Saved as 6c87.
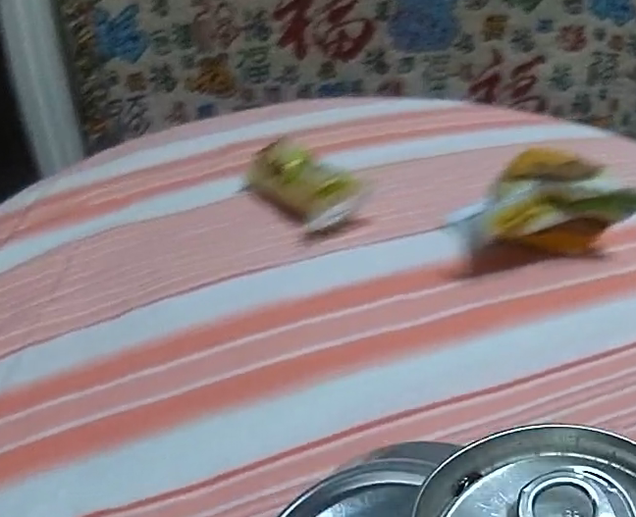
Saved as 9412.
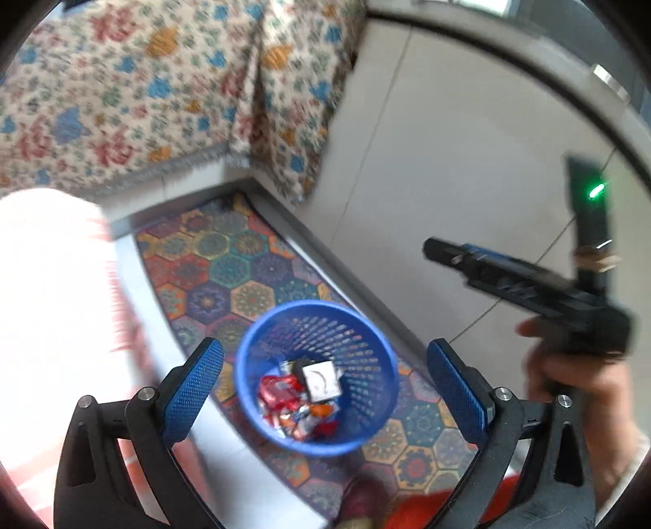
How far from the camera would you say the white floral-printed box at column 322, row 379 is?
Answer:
around 0.471 meters
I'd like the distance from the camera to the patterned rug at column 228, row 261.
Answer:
around 0.750 meters
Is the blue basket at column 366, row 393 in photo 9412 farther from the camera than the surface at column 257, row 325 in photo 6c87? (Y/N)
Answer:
Y
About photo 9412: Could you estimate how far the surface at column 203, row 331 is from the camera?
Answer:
around 0.578 meters
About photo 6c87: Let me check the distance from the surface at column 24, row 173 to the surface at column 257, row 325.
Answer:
around 0.527 meters
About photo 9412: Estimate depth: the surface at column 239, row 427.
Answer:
around 0.440 meters
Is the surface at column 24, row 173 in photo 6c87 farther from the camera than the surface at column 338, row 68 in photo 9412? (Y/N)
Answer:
Y
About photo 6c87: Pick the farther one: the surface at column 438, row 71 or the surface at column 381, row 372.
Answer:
the surface at column 438, row 71
